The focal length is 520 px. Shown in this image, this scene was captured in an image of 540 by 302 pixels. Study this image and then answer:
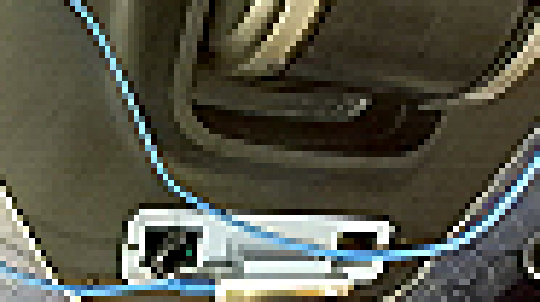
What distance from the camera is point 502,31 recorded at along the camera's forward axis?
1.006ft

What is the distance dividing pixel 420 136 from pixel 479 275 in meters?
0.886

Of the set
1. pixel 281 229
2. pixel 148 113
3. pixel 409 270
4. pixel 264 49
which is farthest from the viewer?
pixel 409 270

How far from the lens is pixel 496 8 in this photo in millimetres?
298

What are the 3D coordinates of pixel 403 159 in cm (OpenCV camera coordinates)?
(9.3, 0.7, 39.3)

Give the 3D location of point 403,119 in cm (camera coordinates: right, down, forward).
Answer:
(9.8, -2.3, 42.2)

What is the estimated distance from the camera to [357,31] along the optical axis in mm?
267

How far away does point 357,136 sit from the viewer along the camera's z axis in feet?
1.356

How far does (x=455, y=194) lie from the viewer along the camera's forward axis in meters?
0.472

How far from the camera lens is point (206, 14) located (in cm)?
29.1

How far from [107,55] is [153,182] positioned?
0.086 m

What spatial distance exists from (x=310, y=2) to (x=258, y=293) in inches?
7.57

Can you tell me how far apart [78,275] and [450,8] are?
0.258 metres

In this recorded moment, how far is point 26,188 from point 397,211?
290 mm

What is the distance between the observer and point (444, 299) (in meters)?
1.150

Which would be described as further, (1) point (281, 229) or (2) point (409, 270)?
(2) point (409, 270)

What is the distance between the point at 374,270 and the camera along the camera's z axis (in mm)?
440

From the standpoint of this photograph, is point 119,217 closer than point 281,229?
Yes

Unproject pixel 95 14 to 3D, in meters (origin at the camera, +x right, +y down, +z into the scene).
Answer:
(-0.095, -0.075, 0.282)

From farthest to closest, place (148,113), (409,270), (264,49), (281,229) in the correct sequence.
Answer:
(409,270)
(281,229)
(148,113)
(264,49)

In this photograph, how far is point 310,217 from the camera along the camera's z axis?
39.4 centimetres

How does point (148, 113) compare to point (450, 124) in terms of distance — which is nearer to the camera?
point (148, 113)

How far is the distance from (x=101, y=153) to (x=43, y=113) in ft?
0.138
